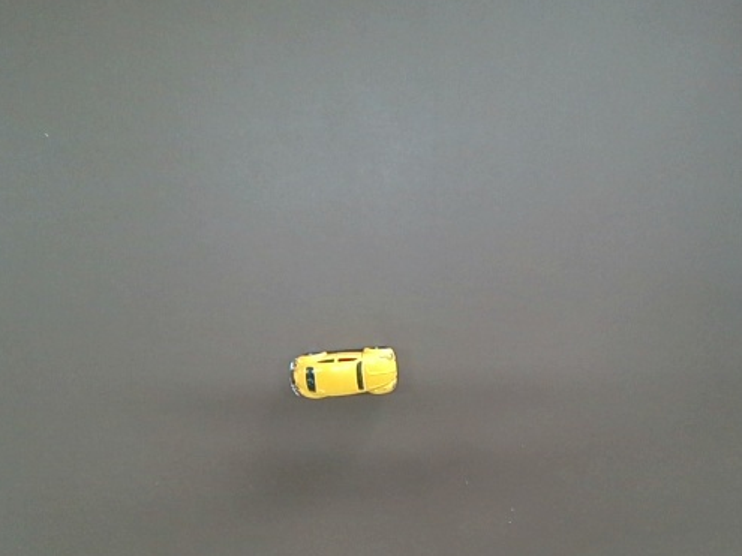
Q: Could a parallel gripper set to 7 cm close around the yellow beetle car at x=329, y=373? Yes or no?
A: yes
Q: Along its longest axis, how long is the yellow beetle car at x=329, y=373, in centimetres?
A: 10.8 cm
